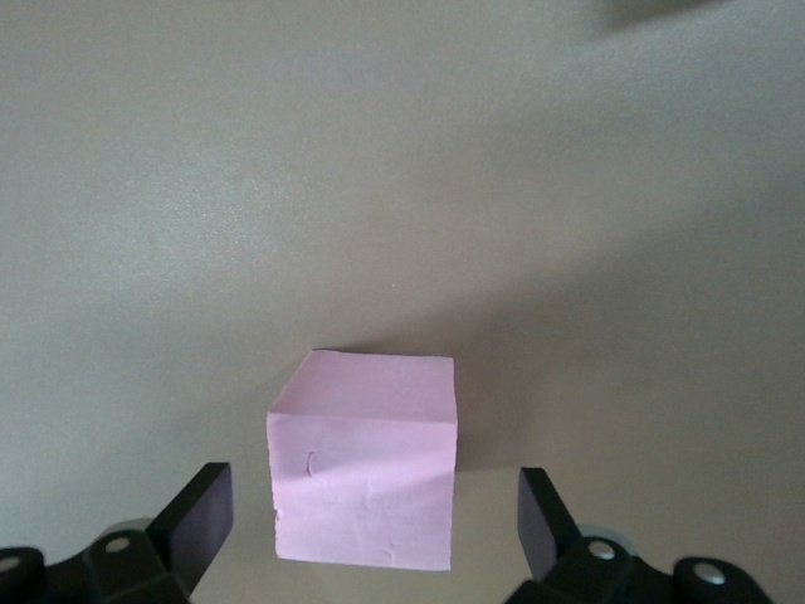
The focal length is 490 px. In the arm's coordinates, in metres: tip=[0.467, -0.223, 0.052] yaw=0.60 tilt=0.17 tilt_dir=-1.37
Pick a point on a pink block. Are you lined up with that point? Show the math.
Pink block: at (362, 459)
Going straight down, the gripper lands at: (375, 491)
Error right in the image ≈ -0.003 m
Error up in the image ≈ 0.013 m
Image right, in the arm's axes = (cos(yaw), sin(yaw)) = (cos(0.60), sin(0.60)) = (0.825, 0.565)
Image up, in the arm's axes = (-sin(yaw), cos(yaw)) = (-0.565, 0.825)
Move = error right × image right + error up × image up = -0.003 × (0.825, 0.565) + 0.013 × (-0.565, 0.825) = (-0.010, 0.009) m
Target = tip + move = (0.467, -0.223) + (-0.010, 0.009) = (0.457, -0.214) m
Length of the move = √((-0.010)² + 0.009²) = 0.013 m
Lined up (within 0.02 m)? 0.013 < 0.02, so yes
